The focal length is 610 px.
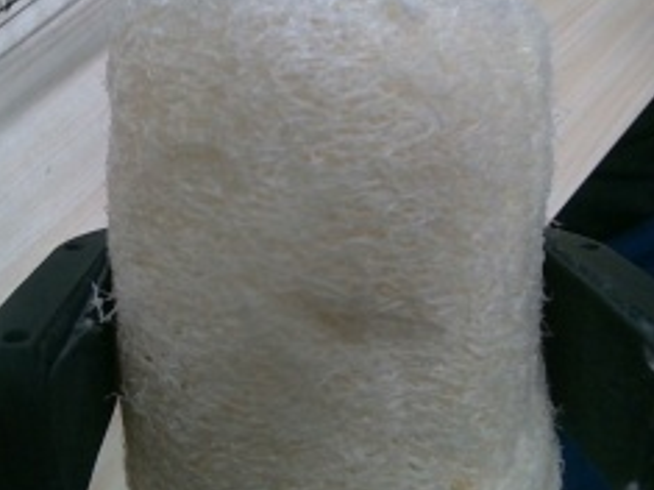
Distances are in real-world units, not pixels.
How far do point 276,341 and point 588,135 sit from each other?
0.273 m

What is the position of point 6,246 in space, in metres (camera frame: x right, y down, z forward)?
(-0.108, 0.001, 0.194)

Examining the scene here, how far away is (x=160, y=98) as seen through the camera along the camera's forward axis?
0.067m

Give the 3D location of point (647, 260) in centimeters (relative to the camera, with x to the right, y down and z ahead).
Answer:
(18.8, 0.9, 37.6)

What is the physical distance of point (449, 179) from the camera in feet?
0.222

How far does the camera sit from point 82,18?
20.1cm

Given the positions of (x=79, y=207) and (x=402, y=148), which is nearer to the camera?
(x=402, y=148)

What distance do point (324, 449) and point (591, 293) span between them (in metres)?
0.040

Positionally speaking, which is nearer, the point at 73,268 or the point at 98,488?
the point at 73,268

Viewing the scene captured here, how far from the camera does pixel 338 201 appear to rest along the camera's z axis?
0.066 metres

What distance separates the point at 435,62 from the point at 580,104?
262 millimetres

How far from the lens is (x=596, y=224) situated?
37.8 centimetres

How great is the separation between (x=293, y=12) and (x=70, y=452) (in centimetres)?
5.7

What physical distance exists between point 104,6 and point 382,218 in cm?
18.0

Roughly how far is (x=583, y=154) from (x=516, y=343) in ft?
0.820

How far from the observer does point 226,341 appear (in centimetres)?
7.1

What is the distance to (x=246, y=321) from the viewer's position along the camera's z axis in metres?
0.070

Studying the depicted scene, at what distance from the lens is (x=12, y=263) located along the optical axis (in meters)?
0.194

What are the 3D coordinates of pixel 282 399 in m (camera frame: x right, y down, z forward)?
(-0.005, 0.018, 0.071)

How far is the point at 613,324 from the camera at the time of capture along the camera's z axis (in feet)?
0.253

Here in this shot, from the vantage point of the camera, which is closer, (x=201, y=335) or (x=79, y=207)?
(x=201, y=335)
